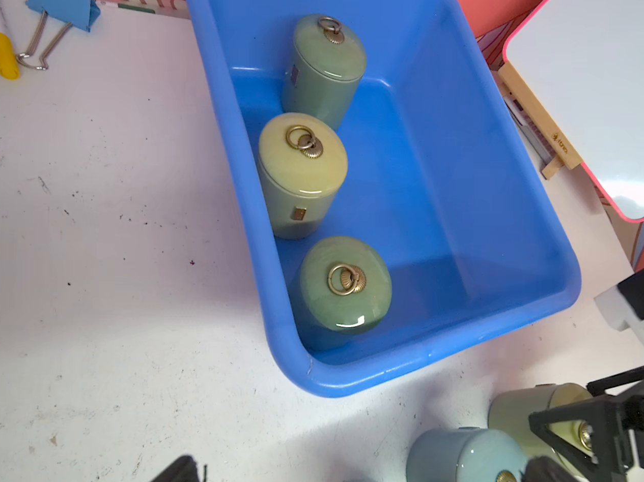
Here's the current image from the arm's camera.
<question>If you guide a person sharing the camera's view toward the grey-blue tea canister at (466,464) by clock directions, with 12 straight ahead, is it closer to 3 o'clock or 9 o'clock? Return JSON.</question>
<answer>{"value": "3 o'clock"}</answer>
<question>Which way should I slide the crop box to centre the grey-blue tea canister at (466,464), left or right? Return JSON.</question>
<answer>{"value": "right"}</answer>
